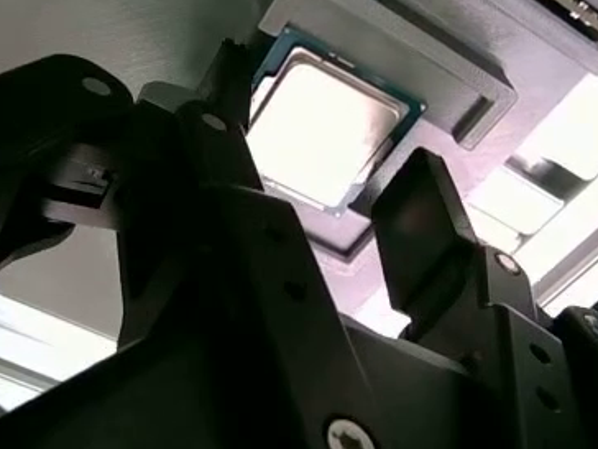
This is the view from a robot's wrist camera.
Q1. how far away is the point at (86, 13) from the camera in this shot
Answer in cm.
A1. Around 14.2 centimeters.

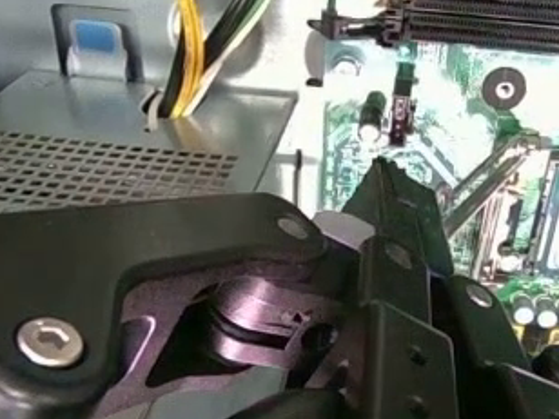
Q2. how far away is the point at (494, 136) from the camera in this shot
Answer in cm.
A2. Around 20.1 centimeters.

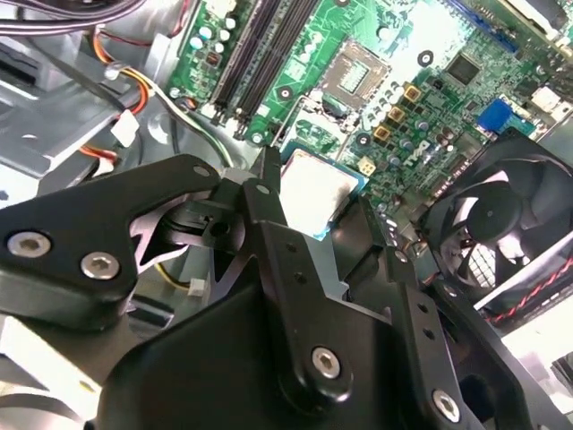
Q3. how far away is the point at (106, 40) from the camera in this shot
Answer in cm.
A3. Around 26.6 centimeters.

